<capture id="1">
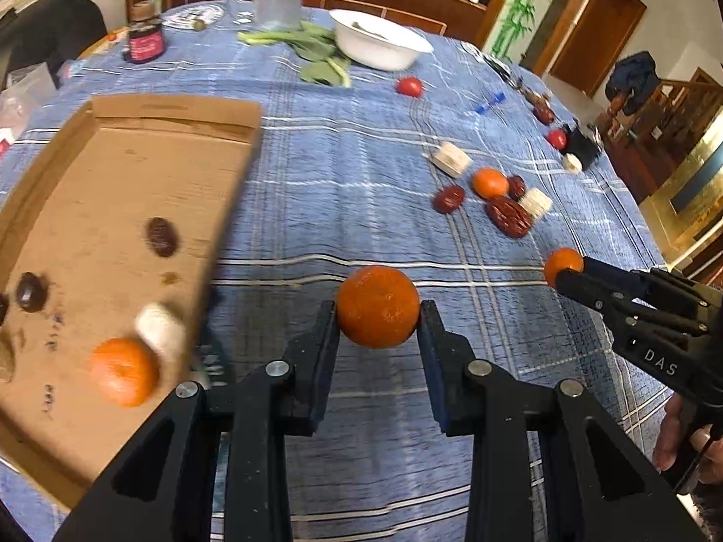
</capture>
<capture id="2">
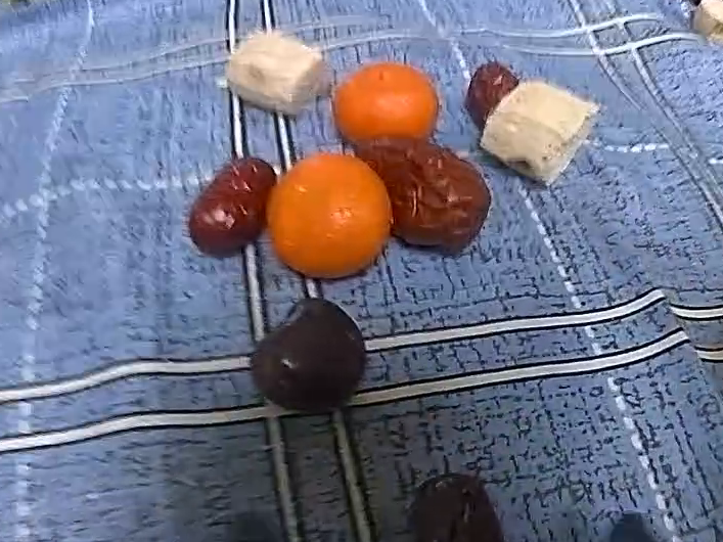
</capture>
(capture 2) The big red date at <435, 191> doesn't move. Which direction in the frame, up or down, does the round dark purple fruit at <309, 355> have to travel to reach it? Up
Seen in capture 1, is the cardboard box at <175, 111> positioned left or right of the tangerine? Left
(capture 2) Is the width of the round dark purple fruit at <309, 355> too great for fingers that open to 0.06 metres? No
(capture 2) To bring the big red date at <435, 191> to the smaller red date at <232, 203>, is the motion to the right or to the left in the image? Left
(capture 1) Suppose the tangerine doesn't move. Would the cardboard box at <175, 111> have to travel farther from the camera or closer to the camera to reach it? Closer
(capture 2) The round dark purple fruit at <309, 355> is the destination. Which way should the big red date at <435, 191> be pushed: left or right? Left
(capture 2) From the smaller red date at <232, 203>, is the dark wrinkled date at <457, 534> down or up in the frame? Down
